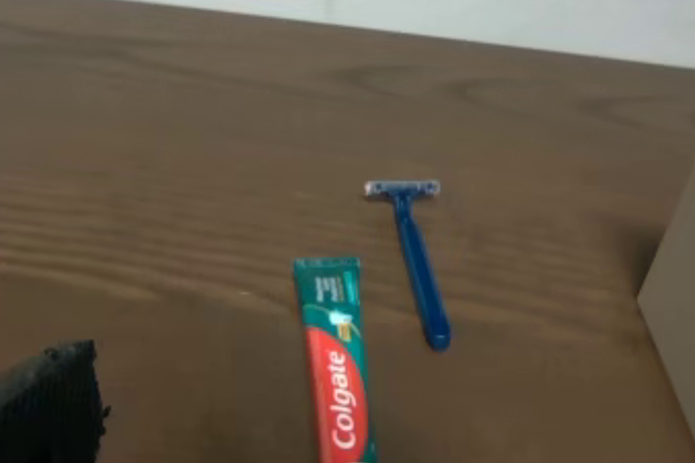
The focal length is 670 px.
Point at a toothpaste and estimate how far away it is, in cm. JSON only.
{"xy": [325, 276], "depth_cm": 32.6}
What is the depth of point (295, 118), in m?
0.47
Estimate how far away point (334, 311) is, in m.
0.30
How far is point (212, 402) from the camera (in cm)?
27.4
